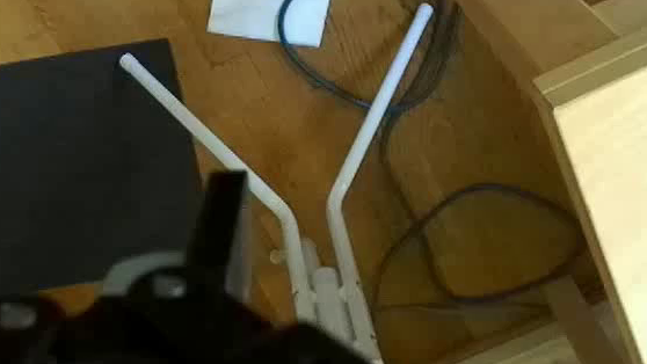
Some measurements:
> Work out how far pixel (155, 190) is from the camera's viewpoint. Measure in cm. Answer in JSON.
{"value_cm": 131.0}
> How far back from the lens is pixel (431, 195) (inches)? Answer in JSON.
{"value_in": 55.6}
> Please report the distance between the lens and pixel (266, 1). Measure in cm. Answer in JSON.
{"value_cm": 118.5}
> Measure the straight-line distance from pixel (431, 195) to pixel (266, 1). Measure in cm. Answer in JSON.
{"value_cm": 44.2}
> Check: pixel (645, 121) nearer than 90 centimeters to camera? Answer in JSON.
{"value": true}
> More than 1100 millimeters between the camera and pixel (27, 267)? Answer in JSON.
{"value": true}
